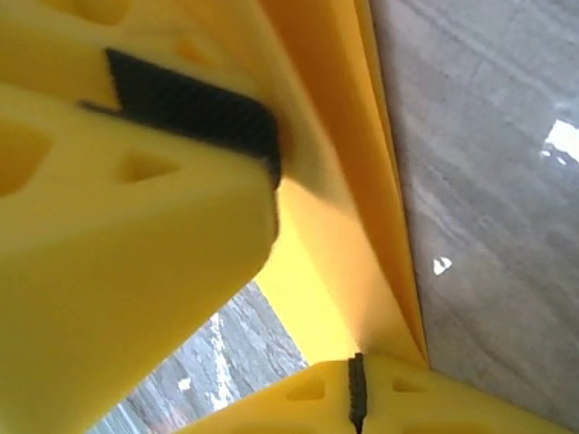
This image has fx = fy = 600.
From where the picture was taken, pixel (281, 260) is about 0.10 m away.
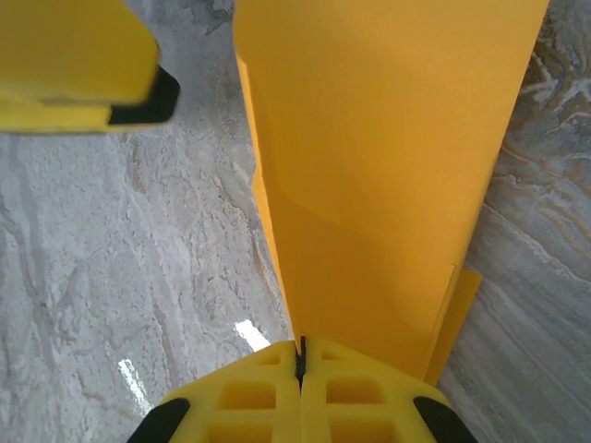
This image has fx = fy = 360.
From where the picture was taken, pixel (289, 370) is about 0.07 m away.
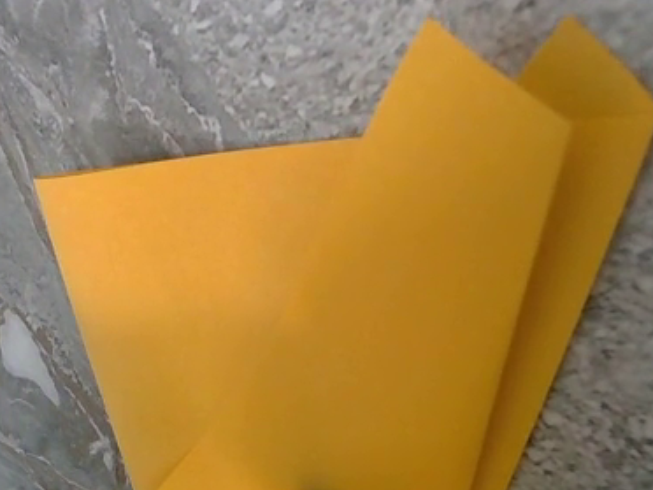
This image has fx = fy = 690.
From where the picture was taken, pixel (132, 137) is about 0.09 m away.
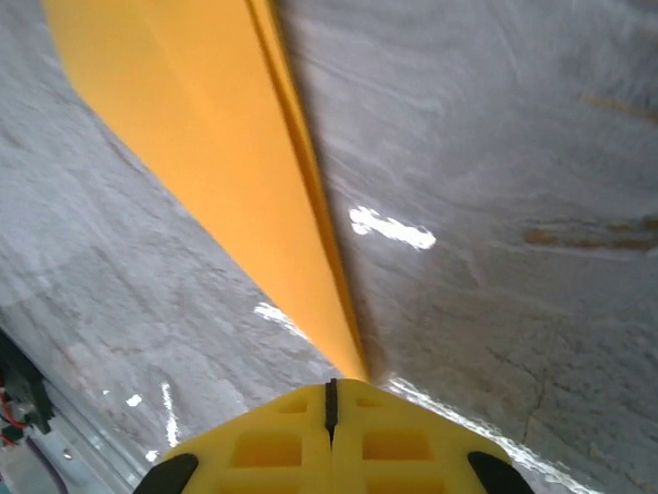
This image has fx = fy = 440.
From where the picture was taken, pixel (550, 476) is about 0.09 m away.
